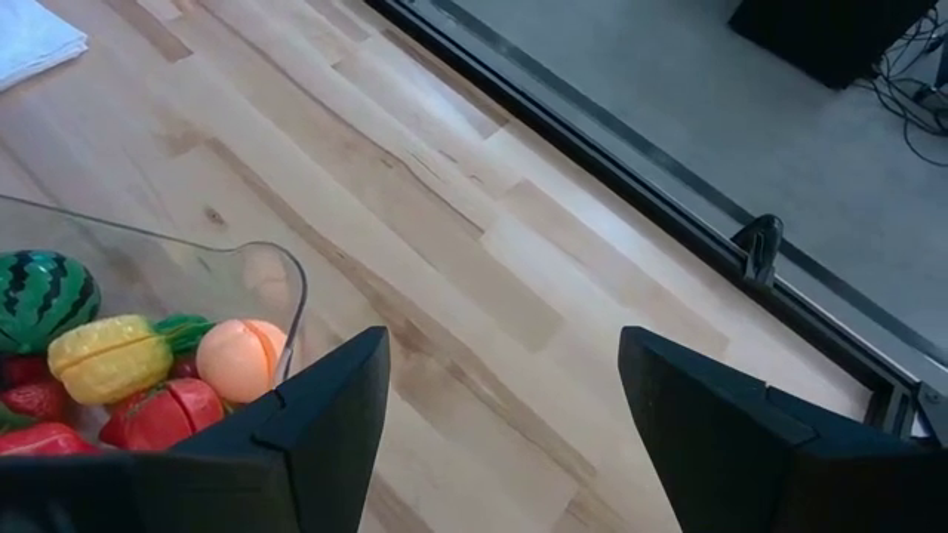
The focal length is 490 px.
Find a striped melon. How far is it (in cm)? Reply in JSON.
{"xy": [45, 296], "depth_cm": 26.4}
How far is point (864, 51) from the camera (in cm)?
203.7
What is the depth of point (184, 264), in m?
0.345
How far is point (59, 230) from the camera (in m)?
0.341
